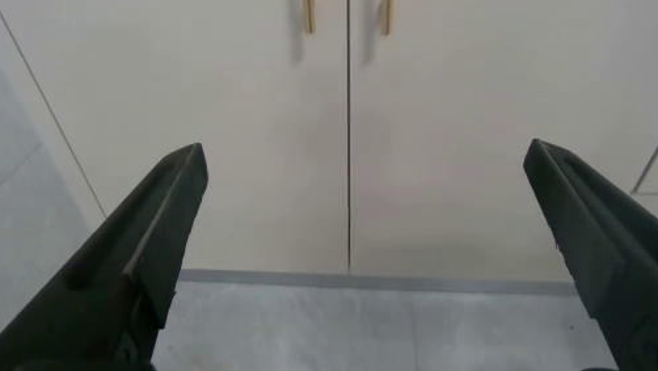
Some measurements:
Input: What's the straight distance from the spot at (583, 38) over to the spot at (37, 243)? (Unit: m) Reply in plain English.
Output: I get 0.730 m.
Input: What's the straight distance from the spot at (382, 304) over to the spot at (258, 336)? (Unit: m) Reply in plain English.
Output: I get 0.240 m.
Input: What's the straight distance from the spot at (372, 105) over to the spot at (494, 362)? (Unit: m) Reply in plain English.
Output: I get 0.525 m.
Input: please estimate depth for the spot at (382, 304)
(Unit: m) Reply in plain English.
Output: 0.835 m.
